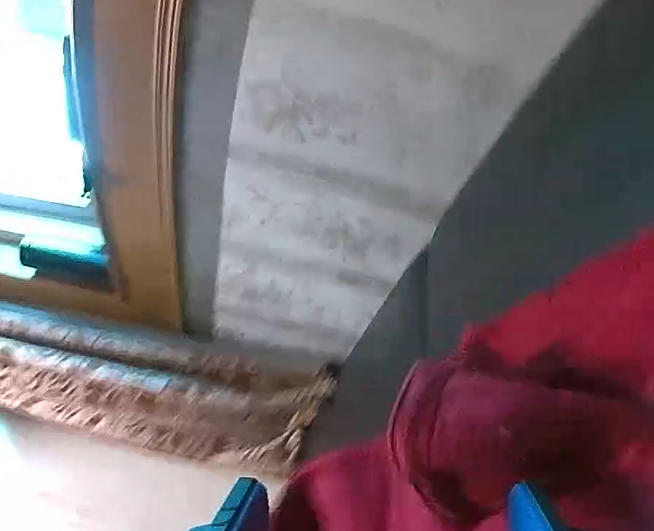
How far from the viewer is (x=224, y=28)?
15.23 inches

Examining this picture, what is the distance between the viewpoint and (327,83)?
41.3 cm

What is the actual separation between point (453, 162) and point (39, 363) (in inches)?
32.23

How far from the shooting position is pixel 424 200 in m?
0.50

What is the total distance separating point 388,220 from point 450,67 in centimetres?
20.6

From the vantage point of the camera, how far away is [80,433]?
0.84 metres

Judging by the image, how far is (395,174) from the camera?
0.48 meters

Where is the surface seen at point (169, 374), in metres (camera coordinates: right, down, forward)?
(-0.304, 0.194, 0.800)

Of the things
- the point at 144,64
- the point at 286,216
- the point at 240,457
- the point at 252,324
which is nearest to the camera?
the point at 144,64

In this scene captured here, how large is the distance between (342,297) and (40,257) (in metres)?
0.62

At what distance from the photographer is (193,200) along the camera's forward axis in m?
0.56

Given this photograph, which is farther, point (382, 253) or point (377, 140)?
point (382, 253)

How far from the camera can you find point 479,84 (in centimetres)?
37.9

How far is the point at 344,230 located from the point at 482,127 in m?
0.21

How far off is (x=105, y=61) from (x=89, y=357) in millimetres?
577

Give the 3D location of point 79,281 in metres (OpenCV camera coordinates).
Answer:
(-0.479, 0.008, 0.777)

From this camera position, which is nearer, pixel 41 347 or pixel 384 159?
pixel 384 159

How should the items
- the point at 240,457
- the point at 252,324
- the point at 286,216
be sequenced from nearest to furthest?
the point at 286,216 → the point at 252,324 → the point at 240,457

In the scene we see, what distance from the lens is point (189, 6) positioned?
1.243ft

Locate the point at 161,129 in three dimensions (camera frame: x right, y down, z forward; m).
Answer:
(-0.196, -0.167, 0.492)

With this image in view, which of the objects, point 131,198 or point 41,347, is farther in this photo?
point 41,347

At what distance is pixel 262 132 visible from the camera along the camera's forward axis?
0.47m

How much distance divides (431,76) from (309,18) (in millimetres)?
124
